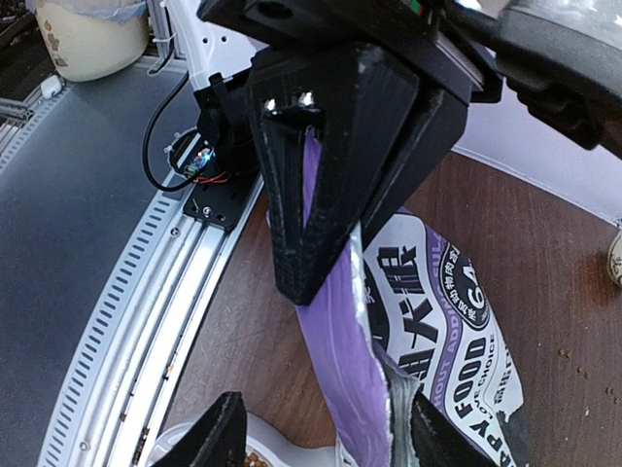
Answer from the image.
Q1. Which sits further from the lens, the point at [539, 202] or the bowl at [293, 454]?
A1. the point at [539, 202]

Q2. Give the depth of the point at [382, 176] relative to the camera. Answer in m.
A2. 0.089 m

Q3. Distance of the point at [418, 51] from the lens? Answer in m.
A3. 0.071 m

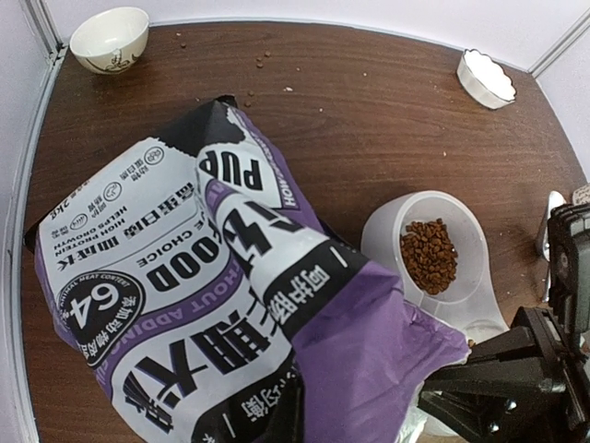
Q4. Which sits further from the lens, the dark tabletop at [369, 120] or the grey double bowl at [383, 235]?
A4. the dark tabletop

Q5. Give the depth of the cream bowl at [109, 37] relative to the camera. Answer in m.
A5. 0.338 m

Q6. Distance of the point at [473, 282] from the lens? Answer in m.
A6. 0.321 m

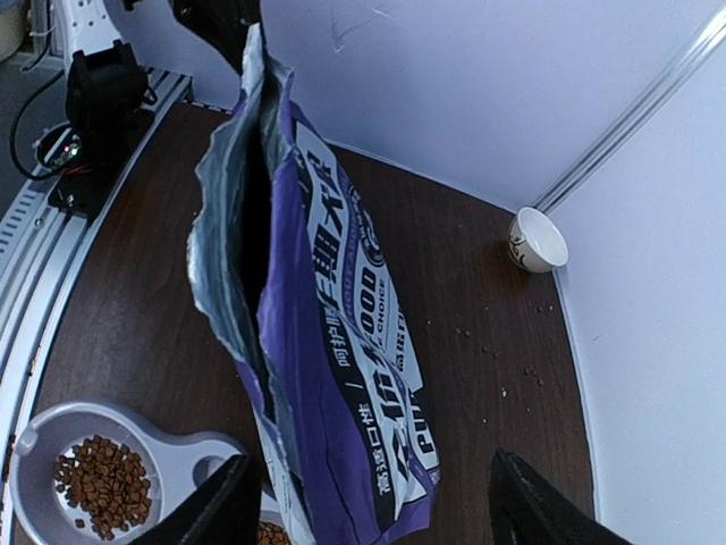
Q7. Which sits further from the lens, the point at [368, 81] or the point at [663, 367]?
A7. the point at [368, 81]

Q8. Give the depth of the point at [488, 439] relative to the camera. Answer in m.
A8. 0.426 m

Q9. Distance of the point at [60, 183] from the lens? Answer in m.
A9. 0.345 m

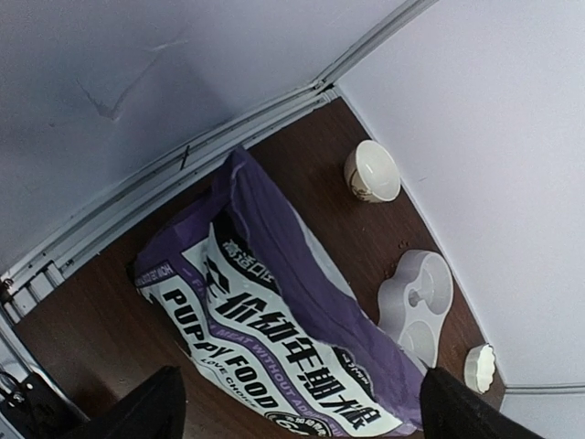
Q10. Which sits further from the lens, the bag at [302, 416] or the point at [336, 47]?
A10. the point at [336, 47]

Q11. Give the depth of the point at [221, 418] relative to the camera. Answer in m.
A11. 0.337 m

Q12. Distance of the point at [239, 16] from the lens? Answer in m.
A12. 0.217 m

